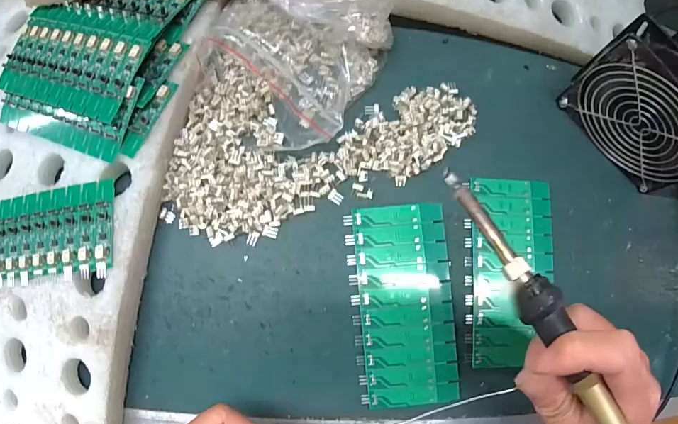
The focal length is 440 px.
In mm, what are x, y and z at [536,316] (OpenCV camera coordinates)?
(87, 43, 173)

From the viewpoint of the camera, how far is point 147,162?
0.278 metres

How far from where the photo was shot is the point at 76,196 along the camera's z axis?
0.270m

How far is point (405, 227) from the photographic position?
30.2cm

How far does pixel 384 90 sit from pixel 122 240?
0.221 meters

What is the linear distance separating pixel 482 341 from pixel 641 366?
0.500ft

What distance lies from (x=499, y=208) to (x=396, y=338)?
0.123 metres

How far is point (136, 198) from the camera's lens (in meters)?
0.273

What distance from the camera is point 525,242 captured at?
0.305 m

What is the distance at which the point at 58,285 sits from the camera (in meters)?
0.256

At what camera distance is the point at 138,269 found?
0.917 feet

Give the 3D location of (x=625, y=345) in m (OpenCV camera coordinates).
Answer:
(0.118, 0.050, 0.145)

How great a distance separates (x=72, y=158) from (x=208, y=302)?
0.499 feet

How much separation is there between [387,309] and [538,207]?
141mm

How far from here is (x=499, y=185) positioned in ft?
1.035

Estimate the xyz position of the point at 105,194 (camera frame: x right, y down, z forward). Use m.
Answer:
(-0.161, -0.019, 0.272)

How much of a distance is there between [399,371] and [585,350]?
15.4cm

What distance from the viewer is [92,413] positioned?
0.783 ft
